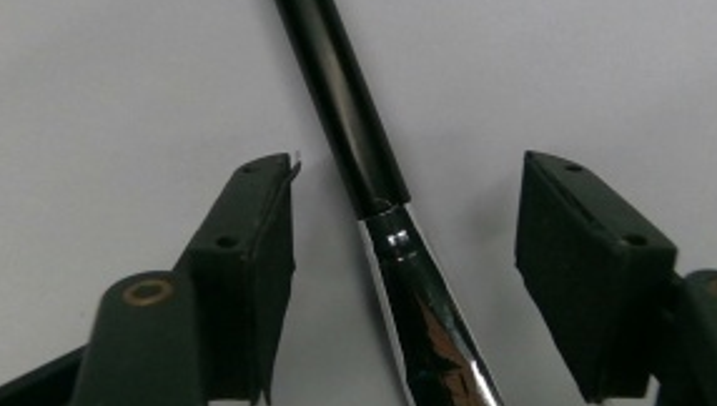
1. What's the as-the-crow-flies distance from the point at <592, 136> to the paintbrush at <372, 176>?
Roughly 5.0 centimetres.
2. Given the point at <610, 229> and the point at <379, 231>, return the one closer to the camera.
The point at <610, 229>.
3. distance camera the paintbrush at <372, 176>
Roughly 11.1 centimetres.
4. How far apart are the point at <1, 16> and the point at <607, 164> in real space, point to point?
Roughly 13.9 centimetres.
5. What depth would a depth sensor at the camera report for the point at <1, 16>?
Roughly 11.8 centimetres.
